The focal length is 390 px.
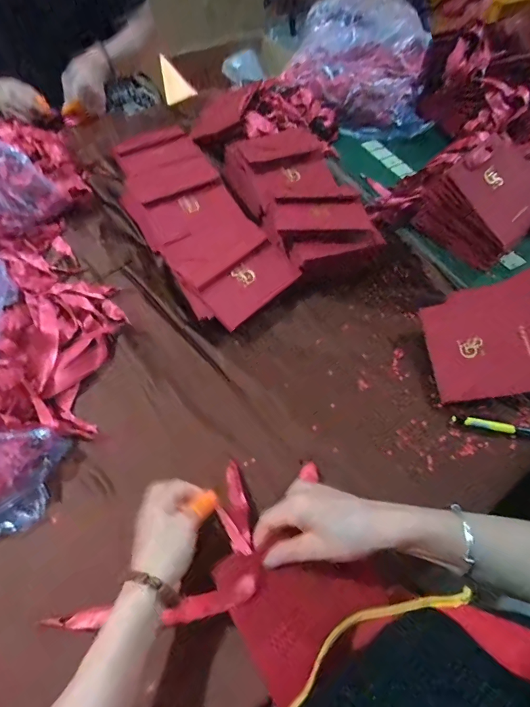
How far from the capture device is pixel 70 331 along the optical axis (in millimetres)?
542

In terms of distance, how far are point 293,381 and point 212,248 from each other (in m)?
0.234

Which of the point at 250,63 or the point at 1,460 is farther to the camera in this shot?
the point at 250,63

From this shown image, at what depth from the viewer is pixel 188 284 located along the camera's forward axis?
59.0 cm

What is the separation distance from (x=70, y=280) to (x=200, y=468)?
0.371m

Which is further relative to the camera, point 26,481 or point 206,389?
point 206,389

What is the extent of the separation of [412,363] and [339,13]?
2.760ft

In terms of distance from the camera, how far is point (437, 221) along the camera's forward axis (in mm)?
647

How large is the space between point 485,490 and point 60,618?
0.478m

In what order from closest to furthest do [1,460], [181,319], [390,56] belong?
[1,460] < [181,319] < [390,56]

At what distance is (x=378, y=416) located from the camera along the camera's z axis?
51.4 cm

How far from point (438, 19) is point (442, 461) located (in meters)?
1.440

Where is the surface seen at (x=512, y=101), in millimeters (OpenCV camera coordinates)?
(483, -492, 776)

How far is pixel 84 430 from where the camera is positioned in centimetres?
48.0

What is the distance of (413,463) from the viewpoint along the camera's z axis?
1.588 feet

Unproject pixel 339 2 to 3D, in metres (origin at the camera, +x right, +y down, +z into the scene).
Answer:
(0.166, -0.779, 0.885)

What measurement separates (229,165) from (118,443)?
0.507 m

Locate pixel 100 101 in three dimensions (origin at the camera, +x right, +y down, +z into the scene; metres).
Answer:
(-0.351, -0.539, 0.850)

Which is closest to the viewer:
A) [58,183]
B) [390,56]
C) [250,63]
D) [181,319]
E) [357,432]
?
[357,432]

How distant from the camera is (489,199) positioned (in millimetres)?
634

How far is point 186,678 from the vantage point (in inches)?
16.36

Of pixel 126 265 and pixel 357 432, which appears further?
pixel 126 265

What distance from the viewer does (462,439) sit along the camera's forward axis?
0.499 meters
